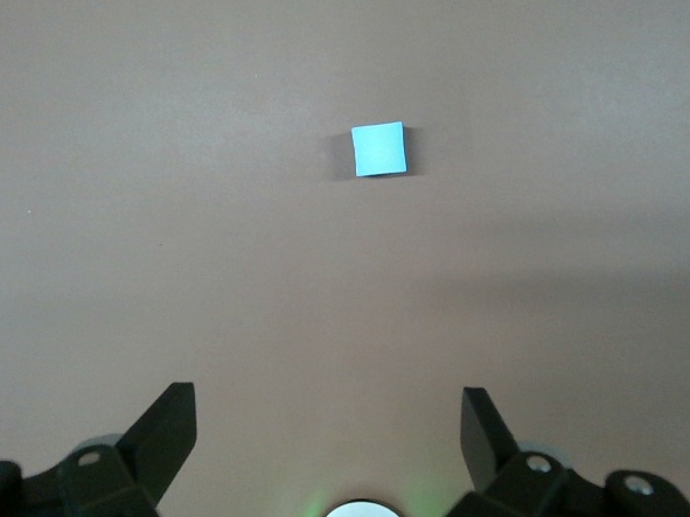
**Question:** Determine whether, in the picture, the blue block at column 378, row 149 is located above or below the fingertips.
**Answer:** The blue block at column 378, row 149 appears above the fingertips in the picture.

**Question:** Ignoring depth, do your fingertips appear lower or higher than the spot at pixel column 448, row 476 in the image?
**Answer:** In the image, the fingertips appear higher than the spot at pixel column 448, row 476.

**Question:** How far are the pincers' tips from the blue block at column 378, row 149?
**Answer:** The fingertips are 16.5 in from the blue block at column 378, row 149.

